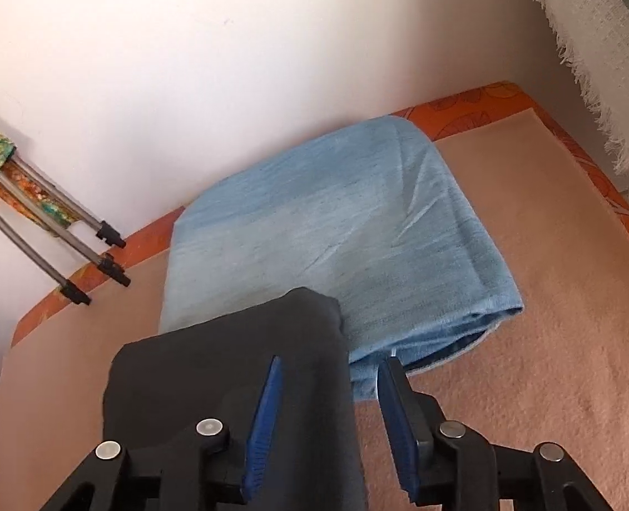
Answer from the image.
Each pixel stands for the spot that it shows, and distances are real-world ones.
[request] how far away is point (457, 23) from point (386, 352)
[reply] 34.3 centimetres
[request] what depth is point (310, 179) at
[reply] 30.1 centimetres
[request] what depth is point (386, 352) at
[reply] 17.8 centimetres
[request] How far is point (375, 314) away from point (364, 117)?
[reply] 27.6 centimetres
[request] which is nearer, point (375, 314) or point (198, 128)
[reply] Point (375, 314)
